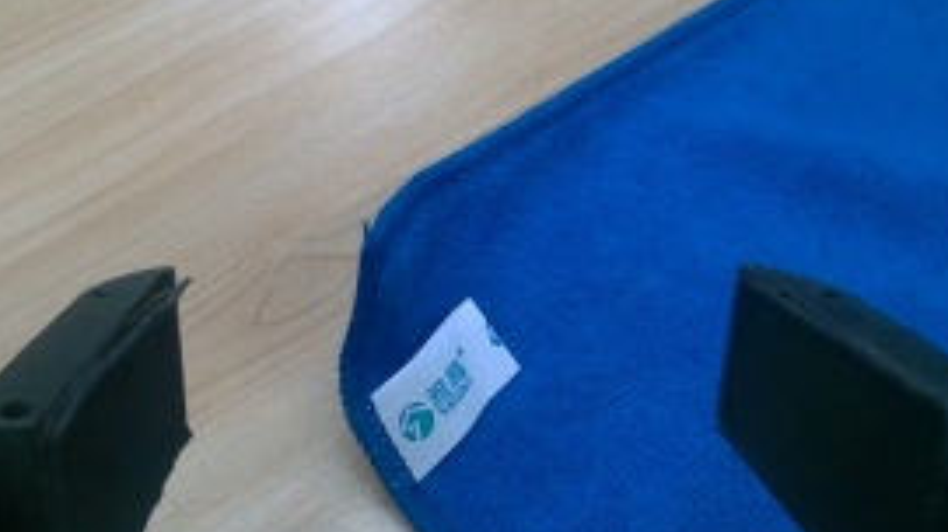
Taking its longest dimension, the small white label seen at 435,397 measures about 3.2 cm.
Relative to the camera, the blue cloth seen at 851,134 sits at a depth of 20.4 cm.
